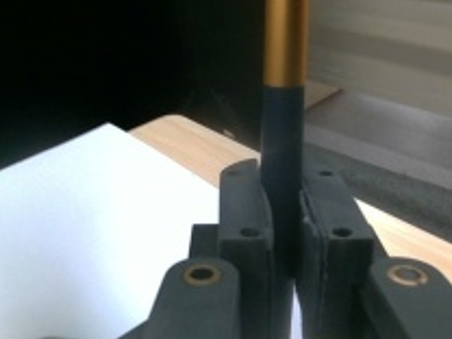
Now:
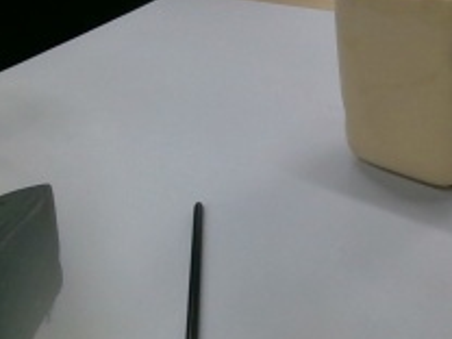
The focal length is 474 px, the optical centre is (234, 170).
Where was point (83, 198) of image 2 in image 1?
out of view
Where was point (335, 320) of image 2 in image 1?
out of view
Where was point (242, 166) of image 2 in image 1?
out of view
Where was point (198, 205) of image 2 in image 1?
out of view
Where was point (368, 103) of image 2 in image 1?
out of view
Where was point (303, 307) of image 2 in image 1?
out of view
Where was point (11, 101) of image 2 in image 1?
out of view
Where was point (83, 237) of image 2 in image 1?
out of view
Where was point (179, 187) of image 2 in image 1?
out of view
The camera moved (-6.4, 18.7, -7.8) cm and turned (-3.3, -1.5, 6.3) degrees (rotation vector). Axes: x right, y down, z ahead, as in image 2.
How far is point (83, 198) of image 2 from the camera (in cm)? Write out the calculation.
In image 1: out of view, so can't triangulate
Estimated depth ≈ 32.7 cm
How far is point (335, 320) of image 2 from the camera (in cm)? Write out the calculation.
In image 1: out of view, so can't triangulate
Estimated depth ≈ 20.9 cm
